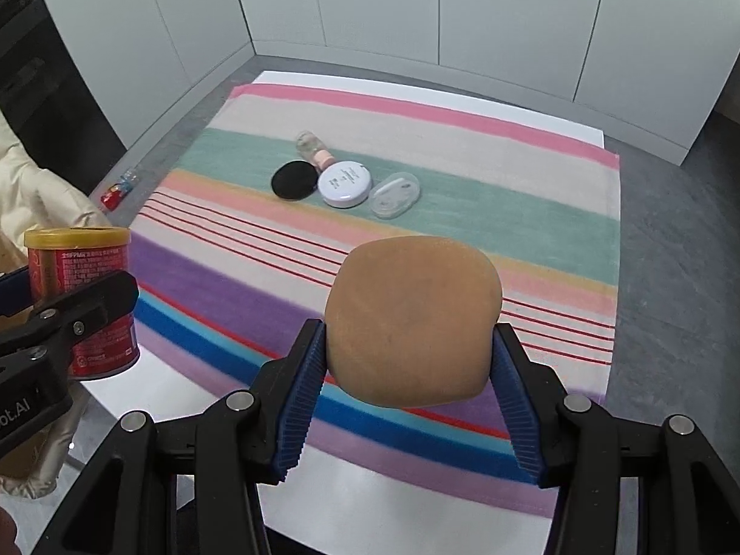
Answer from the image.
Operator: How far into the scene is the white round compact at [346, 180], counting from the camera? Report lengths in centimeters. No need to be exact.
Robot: 39 centimeters.
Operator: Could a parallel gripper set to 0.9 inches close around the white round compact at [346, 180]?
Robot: No
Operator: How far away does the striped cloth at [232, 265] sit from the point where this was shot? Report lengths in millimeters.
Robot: Roughly 357 millimeters from the viewpoint.
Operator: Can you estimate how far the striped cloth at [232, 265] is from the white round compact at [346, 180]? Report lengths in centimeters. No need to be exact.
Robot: approx 15 centimeters
